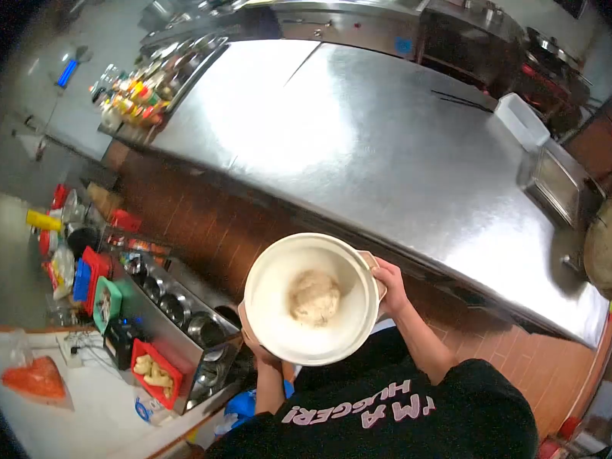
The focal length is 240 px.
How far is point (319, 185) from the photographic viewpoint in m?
0.696

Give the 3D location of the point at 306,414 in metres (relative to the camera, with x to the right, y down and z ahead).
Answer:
(-0.003, 0.280, 0.275)

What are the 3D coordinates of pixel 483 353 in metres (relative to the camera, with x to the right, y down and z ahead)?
(1.180, 0.812, 1.065)

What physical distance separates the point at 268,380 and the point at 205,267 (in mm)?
1203

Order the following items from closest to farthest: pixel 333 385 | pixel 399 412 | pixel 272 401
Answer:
pixel 399 412 → pixel 272 401 → pixel 333 385

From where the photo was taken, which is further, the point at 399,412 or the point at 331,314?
the point at 331,314

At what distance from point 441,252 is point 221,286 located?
1.312 metres

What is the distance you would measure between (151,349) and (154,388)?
165mm

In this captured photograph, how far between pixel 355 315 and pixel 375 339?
0.940 ft

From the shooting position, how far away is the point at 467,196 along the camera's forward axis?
58.0 cm

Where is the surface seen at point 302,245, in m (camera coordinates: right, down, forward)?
(-0.007, 0.034, 0.484)

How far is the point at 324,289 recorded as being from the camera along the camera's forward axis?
512 millimetres

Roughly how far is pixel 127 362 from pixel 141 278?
0.581 m

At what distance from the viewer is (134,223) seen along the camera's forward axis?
1.566 meters

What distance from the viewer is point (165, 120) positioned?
955 mm

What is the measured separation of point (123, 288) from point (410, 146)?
127.0 cm

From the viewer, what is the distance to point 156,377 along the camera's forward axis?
0.630 m

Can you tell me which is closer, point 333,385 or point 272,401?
point 272,401

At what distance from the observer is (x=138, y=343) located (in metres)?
0.668

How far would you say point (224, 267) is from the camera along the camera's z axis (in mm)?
1483

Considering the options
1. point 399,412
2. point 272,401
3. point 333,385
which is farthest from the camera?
point 333,385

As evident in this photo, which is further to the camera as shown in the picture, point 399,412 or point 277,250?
point 277,250

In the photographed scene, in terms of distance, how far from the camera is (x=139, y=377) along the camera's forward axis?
0.616m
